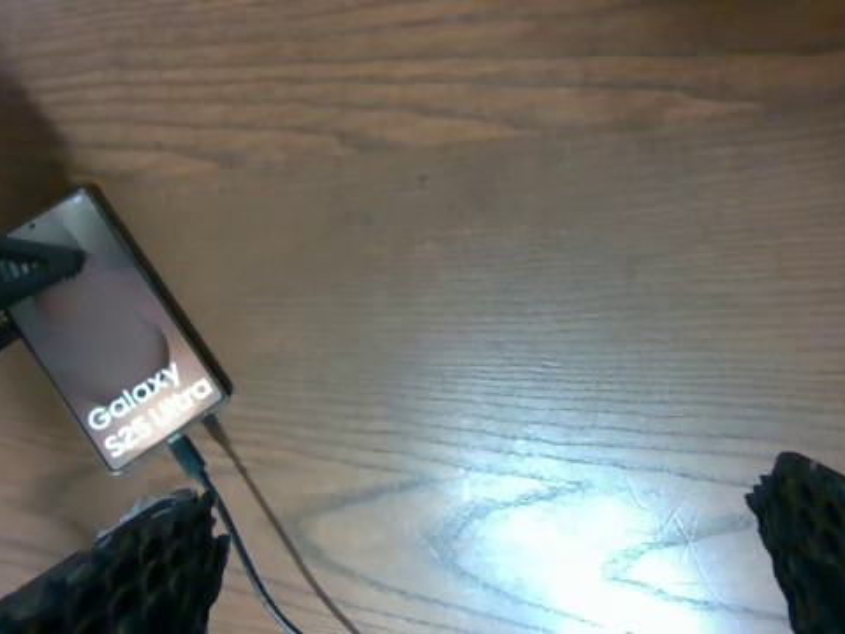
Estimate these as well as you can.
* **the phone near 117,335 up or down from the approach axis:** down
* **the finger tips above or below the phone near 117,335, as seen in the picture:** below
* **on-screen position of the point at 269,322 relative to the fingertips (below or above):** above
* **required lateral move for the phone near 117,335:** left
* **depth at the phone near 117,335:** 35 centimeters
